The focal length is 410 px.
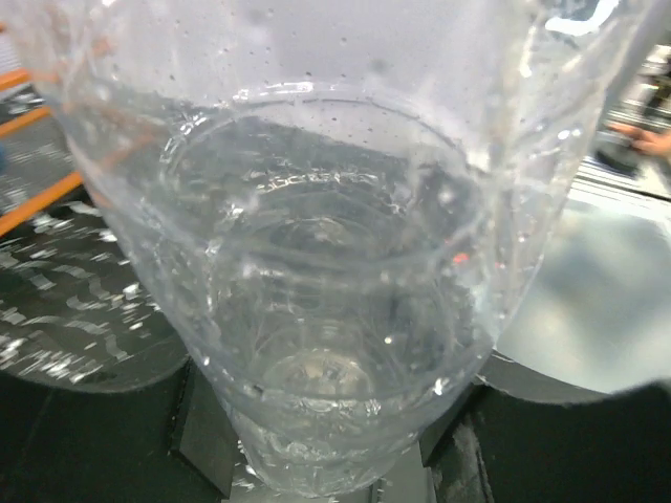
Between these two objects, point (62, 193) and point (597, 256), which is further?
point (597, 256)

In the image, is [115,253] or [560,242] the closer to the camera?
[115,253]

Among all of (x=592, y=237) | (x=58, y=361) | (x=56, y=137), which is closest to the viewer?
(x=58, y=361)

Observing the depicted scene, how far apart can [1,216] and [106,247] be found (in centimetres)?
15.1

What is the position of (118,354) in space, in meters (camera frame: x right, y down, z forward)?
(-0.237, 0.108, 0.440)

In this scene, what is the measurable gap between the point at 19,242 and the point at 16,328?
13.6 centimetres

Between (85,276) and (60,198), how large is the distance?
5.99 inches

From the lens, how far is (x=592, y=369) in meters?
0.534

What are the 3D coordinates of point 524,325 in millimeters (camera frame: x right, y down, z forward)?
(262, 98, 567)

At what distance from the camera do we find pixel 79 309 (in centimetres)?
46.8

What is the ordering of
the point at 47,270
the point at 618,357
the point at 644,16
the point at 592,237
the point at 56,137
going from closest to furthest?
the point at 47,270 < the point at 618,357 < the point at 644,16 < the point at 56,137 < the point at 592,237

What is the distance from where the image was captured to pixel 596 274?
0.670 m

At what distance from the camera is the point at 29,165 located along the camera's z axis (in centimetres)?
62.0

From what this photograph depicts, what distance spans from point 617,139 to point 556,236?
0.453 meters

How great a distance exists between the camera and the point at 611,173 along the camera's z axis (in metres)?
0.913

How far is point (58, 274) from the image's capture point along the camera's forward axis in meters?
0.497

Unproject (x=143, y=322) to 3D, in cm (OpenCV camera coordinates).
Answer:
(-22.5, 7.8, 47.2)

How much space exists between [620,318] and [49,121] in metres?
0.985

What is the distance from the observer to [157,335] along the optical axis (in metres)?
0.463

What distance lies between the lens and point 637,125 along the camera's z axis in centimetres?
96.8

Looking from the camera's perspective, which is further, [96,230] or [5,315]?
[96,230]

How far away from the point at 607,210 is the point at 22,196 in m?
1.015

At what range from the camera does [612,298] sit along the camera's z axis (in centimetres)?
63.7
